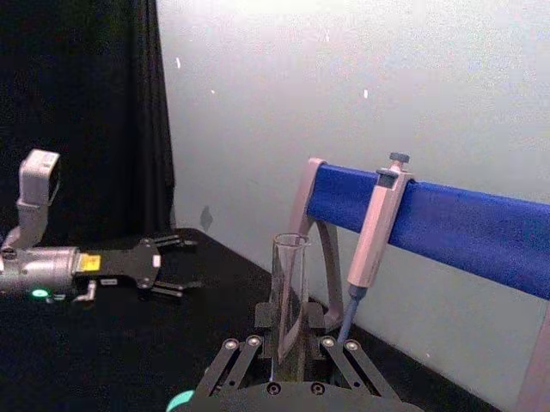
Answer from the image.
[request] I'd like to know which is nearer the camera: the spot at pixel (223, 99) or the spot at pixel (358, 269).
[reply] The spot at pixel (358, 269).
[request] From the viewpoint of this shot, is the spot at pixel (133, 222) under 20 in away?
[reply] No.
[request] Pick the farther one: the spot at pixel (206, 362) or the spot at pixel (219, 177).
[reply] The spot at pixel (219, 177).
[request] Find the distance between the spot at pixel (133, 73) and the camera. A rough figure will do.
[reply] Approximately 38 in.
[request] What's the z-distance of the spot at pixel (64, 56) from the camera? A rough figure will do.
[reply] Approximately 33 in.
